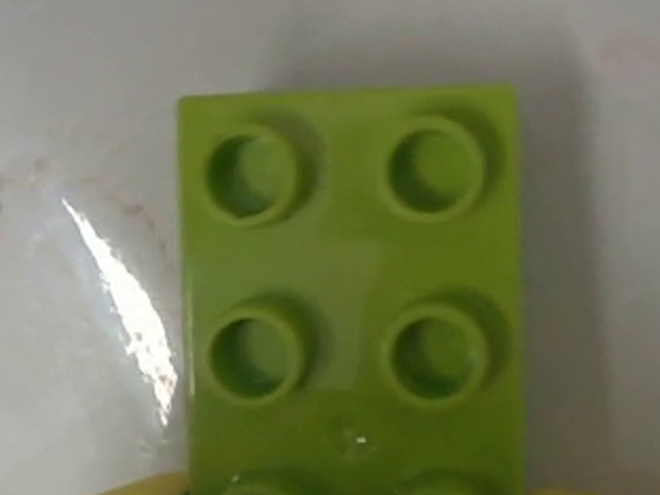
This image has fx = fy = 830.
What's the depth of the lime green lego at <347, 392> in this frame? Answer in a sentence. Measured from the camera, the lime green lego at <347, 392> is 7.7 centimetres away.
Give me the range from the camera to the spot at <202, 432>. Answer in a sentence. The spot at <202, 432> appears at a camera distance of 8.0 centimetres.
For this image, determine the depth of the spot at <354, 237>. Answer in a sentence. The spot at <354, 237> lies at roughly 7.6 centimetres from the camera.
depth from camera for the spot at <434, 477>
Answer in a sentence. In camera coordinates, the spot at <434, 477> has a depth of 7.7 centimetres.
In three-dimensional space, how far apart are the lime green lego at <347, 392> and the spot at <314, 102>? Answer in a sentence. Taking depth into account, the lime green lego at <347, 392> and the spot at <314, 102> are 2.7 centimetres apart.
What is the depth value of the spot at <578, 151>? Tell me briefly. The camera depth at the spot at <578, 151> is 8.9 centimetres.
